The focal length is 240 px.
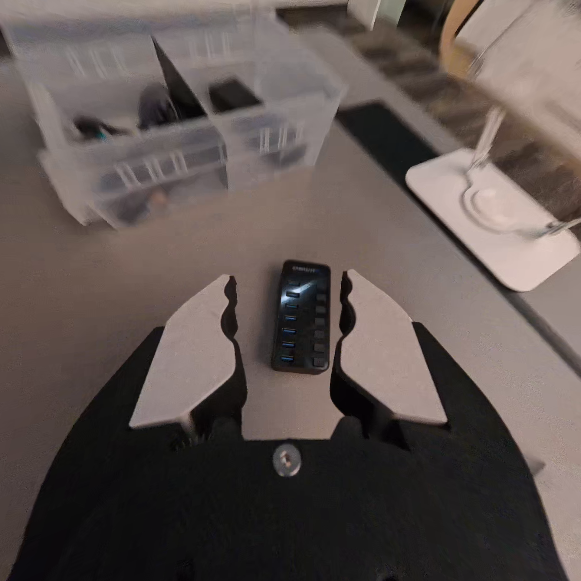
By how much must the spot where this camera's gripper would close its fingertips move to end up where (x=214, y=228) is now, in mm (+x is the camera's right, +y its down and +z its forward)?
(-87, -65, 139)

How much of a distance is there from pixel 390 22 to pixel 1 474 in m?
3.91

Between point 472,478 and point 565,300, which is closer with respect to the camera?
point 472,478

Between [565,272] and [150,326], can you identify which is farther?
[565,272]

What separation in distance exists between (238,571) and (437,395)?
0.190 ft

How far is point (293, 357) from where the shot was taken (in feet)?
0.69

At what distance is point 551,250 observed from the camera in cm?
33.1

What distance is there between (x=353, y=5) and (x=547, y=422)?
3.73 meters

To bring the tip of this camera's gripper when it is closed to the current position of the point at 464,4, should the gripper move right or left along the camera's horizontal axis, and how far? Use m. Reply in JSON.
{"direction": "right", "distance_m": 0.171}

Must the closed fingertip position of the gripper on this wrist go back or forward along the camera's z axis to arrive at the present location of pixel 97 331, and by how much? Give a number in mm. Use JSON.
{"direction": "forward", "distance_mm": 76}

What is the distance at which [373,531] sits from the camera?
0.135 feet

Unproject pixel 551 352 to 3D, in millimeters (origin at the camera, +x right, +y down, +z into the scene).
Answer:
(289, 69, 270)

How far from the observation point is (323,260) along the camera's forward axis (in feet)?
0.93

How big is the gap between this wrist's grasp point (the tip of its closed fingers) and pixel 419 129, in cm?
44.9

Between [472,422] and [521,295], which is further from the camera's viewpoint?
[521,295]

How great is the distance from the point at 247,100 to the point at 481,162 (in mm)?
353

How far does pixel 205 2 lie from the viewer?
196.6 cm

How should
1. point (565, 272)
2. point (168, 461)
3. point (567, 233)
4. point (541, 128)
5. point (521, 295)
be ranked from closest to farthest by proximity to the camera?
1. point (168, 461)
2. point (541, 128)
3. point (521, 295)
4. point (565, 272)
5. point (567, 233)

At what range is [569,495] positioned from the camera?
0.21 metres

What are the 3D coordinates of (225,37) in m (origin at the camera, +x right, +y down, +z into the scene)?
(-0.087, -0.342, 0.329)

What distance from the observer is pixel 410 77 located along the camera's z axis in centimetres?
203.1

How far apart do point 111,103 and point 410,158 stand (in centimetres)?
43.2

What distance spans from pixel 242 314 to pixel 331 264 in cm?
11.6

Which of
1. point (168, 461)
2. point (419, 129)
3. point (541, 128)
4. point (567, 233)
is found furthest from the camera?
point (419, 129)

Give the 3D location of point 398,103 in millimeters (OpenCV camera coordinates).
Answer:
(200, -346, 450)

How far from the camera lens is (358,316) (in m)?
0.10

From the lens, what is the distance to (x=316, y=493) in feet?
0.15
